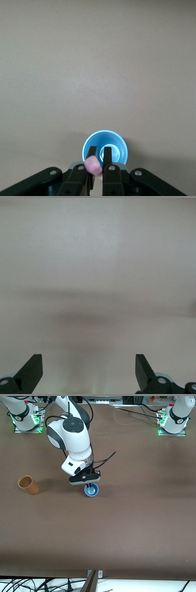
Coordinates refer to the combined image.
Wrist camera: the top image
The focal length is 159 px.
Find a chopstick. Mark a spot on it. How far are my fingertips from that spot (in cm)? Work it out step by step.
Where the fingertips would meet: pixel (101, 156), depth ≈ 16.4 cm
Chopstick: pixel (92, 165), depth ≈ 12.3 cm
Forward = object depth - fingertip depth = 12.3 - 16.4 = -4.1 cm
Right of the fingertips ≈ -0.4 cm
Down from the fingertips ≈ -0.7 cm
Total distance = √(forward² + right² + down²) = √((-4.1)² + (-0.4)² + (-0.7)²) = 4.2 cm
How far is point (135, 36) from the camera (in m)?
0.403
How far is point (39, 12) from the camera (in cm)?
42.9
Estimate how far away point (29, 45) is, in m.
0.421
